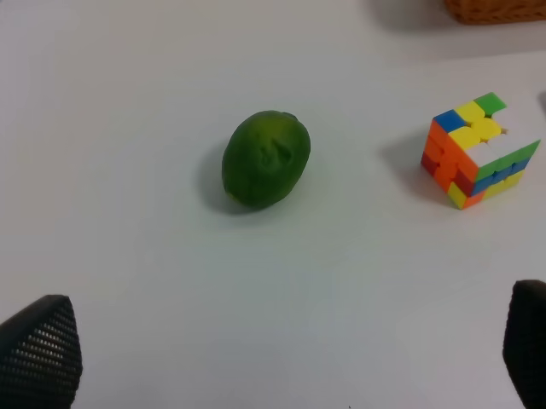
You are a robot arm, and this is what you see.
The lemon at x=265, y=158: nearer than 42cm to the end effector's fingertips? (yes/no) yes
